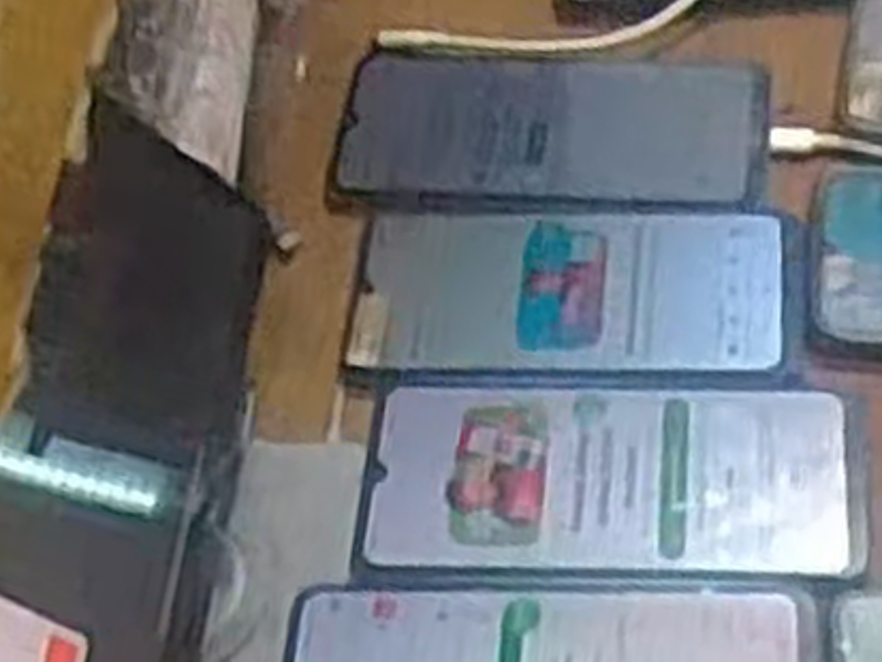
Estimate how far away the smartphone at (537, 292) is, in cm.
61.4
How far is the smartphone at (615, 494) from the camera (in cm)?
56.6
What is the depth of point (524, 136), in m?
0.656
